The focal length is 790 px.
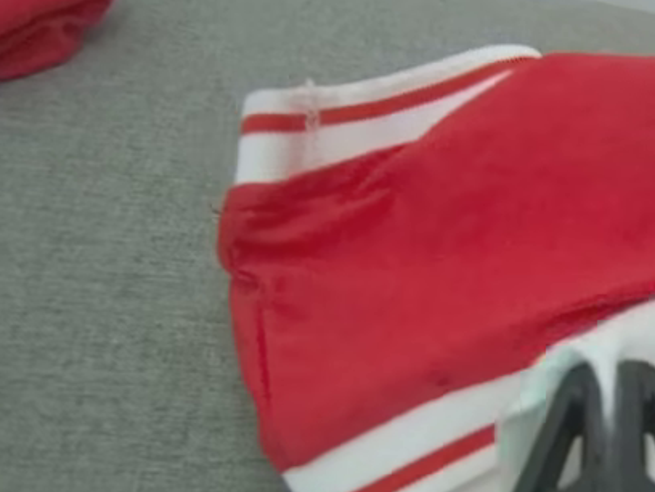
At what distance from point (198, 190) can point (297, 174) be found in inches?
2.38

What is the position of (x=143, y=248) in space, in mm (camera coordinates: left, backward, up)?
(40, -201, -1)

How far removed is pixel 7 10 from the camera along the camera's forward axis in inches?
9.59

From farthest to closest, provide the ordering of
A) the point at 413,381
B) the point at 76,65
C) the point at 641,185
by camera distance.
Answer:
the point at 76,65 > the point at 641,185 > the point at 413,381

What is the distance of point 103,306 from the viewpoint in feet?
0.62

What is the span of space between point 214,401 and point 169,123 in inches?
3.83

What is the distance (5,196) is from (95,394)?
0.213 feet

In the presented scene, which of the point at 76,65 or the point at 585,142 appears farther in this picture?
the point at 76,65

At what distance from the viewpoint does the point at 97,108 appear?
0.804 ft

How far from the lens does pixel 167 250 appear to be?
7.90 inches

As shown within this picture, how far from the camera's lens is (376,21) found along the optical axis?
1.024 feet

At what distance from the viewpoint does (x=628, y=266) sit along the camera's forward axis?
0.16m

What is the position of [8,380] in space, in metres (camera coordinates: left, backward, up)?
(0.059, -0.174, -0.026)

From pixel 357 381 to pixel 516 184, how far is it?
0.06 m

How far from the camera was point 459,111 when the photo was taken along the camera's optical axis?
173mm

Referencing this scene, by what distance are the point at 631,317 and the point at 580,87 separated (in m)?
0.06

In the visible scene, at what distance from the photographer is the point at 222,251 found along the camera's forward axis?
16.3cm

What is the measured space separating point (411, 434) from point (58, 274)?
92 mm

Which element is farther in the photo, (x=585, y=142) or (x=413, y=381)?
(x=585, y=142)

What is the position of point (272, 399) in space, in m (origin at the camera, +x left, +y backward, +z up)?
(0.010, -0.149, -0.028)

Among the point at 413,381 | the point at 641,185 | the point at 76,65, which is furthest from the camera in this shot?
the point at 76,65

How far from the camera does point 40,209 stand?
210 mm
